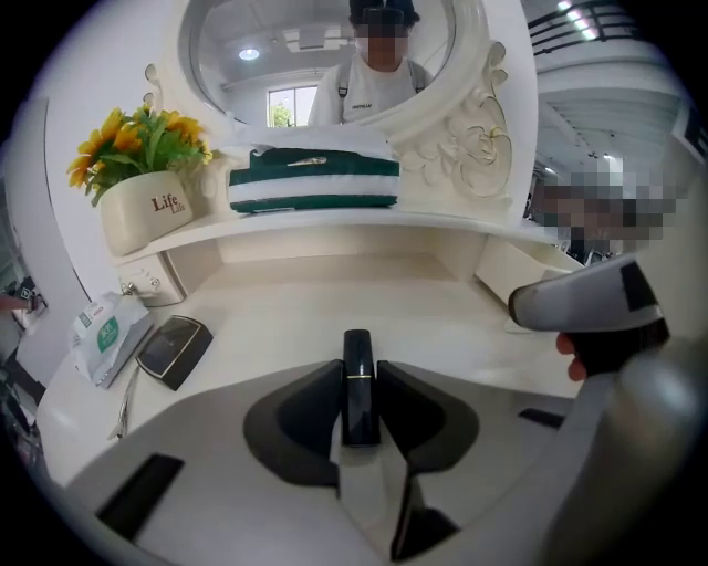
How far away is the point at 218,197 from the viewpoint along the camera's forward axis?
201 millimetres

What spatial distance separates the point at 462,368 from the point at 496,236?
0.149 meters

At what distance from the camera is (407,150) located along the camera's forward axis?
7.66 inches

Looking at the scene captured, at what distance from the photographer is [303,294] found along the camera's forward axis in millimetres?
187

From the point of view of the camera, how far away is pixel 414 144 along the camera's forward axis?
0.188 metres

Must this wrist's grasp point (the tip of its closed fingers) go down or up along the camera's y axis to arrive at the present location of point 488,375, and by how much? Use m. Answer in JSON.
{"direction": "down", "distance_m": 0.019}

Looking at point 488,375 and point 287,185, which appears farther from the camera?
point 287,185

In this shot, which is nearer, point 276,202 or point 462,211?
point 276,202

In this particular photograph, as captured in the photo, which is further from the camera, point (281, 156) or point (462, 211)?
point (462, 211)

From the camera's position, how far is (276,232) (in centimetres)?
24.6

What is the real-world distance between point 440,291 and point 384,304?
3.02 inches

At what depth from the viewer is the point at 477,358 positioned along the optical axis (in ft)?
0.373

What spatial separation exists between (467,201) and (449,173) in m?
0.059

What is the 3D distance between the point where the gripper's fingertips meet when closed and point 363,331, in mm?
21

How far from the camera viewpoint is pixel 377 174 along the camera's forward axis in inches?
5.02

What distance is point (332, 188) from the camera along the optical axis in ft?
0.430

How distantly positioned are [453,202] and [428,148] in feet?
0.310

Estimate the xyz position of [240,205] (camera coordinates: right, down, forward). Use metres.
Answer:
(-0.108, -0.073, 0.131)

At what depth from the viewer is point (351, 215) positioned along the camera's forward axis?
0.136 m

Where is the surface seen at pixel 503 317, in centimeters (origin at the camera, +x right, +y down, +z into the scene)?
(16.4, 4.0, 14.7)

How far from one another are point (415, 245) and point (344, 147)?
201mm

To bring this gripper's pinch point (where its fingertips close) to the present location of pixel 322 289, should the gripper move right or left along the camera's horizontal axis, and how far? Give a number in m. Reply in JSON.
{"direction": "left", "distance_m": 0.048}

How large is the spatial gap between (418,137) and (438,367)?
0.275 metres

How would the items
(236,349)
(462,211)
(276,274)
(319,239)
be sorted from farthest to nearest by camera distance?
(319,239), (276,274), (462,211), (236,349)

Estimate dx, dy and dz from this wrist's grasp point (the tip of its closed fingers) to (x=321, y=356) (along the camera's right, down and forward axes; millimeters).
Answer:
(-35, 4, 12)

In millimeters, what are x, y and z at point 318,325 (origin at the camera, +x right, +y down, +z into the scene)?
(-35, 40, 149)

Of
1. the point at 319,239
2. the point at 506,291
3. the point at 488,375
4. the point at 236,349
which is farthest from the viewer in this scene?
the point at 319,239
